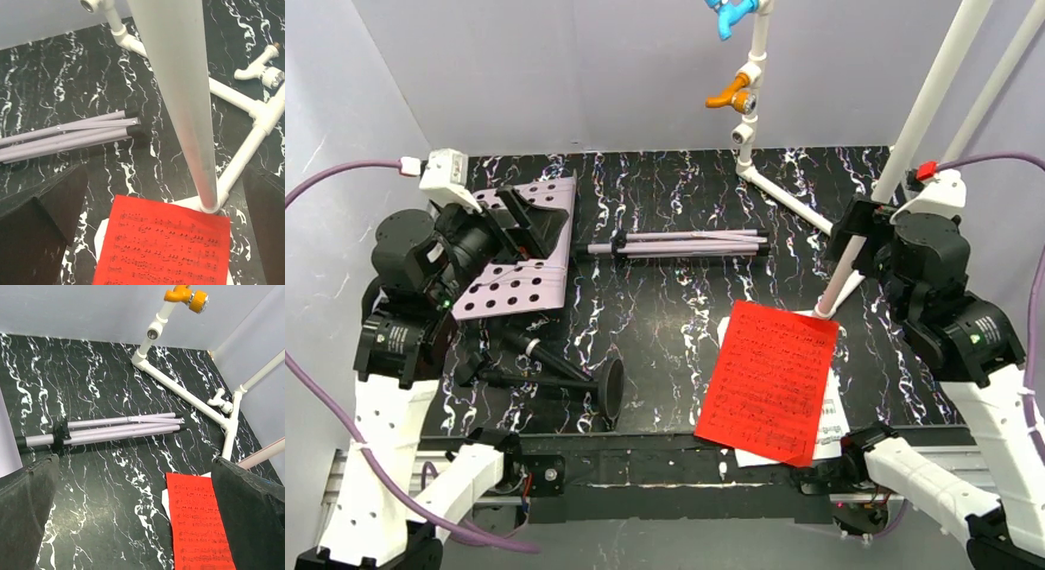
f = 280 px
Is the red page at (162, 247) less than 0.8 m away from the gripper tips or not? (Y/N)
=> Y
